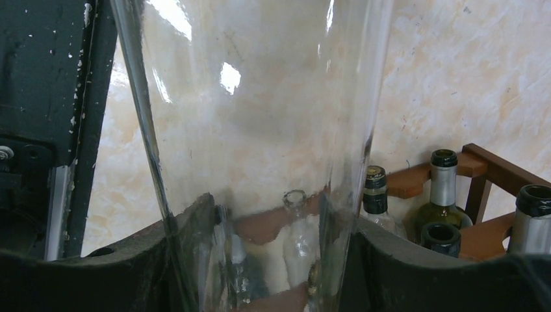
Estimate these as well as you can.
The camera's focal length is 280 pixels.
### To list the wine bottle @ (440, 235) after the black cap @ (534, 194) when naming things across the image from one edge to the other, which edge, left or right, do you begin at? Answer in JSON.
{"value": "right"}

### Which way should I push the black cap @ (534, 194) to get it farther from the wine bottle @ (440, 235): right or left, from the camera's view? Answer in JSON.
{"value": "right"}

